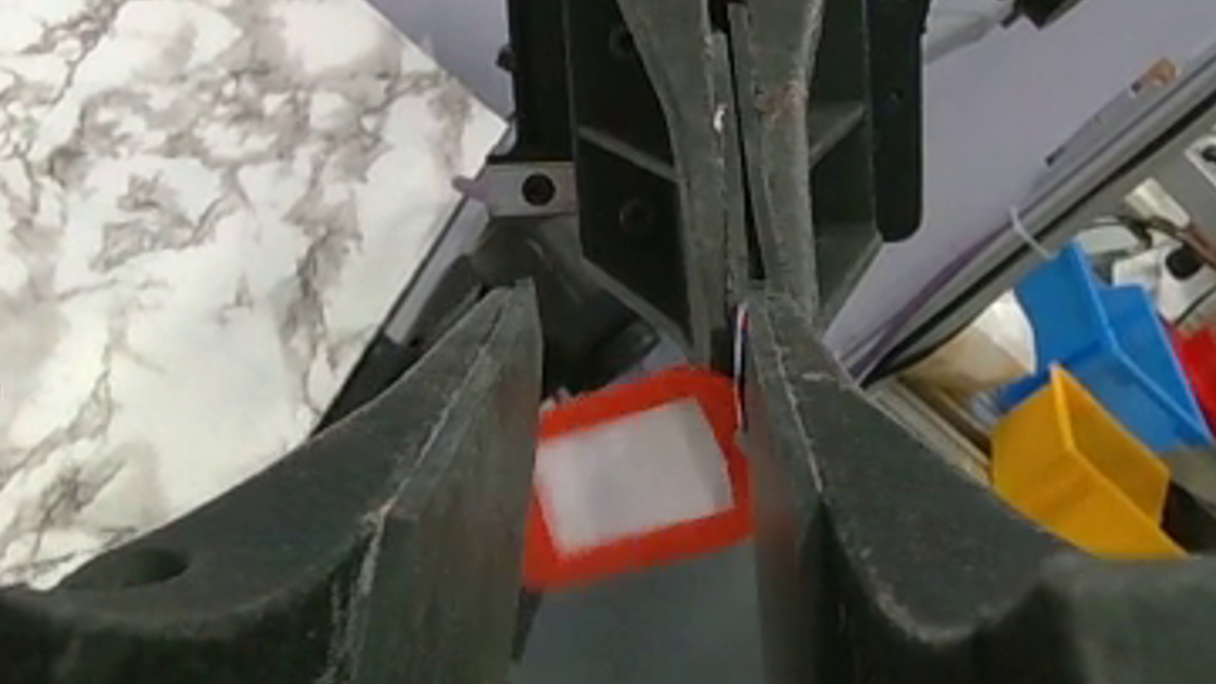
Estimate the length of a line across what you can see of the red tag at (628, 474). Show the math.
Real size ≈ 2.2 cm
Endpoints: (607, 388), (650, 565)
Size in the image = √((650 - 607)² + (565 - 388)²) = 182 px
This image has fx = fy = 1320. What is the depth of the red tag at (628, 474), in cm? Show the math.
Depth = focal length × real size / size in the image = 1320 × 2.2 / 182 = 16.0 cm
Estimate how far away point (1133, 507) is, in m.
0.972
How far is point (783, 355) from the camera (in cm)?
12.1
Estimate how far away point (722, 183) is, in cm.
17.1
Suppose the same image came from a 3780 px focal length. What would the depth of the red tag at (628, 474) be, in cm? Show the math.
Depth = focal length × real size / size in the image = 3780 × 2.2 / 182 = 45.7 cm
